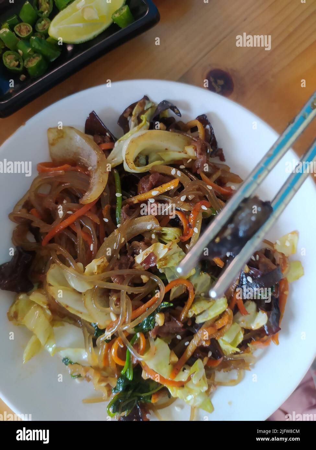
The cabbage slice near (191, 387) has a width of 27 millimetres.
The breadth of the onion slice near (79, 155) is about 27 millimetres.
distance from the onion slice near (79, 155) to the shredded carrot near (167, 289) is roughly 103 millimetres
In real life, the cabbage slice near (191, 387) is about 53 millimetres long.
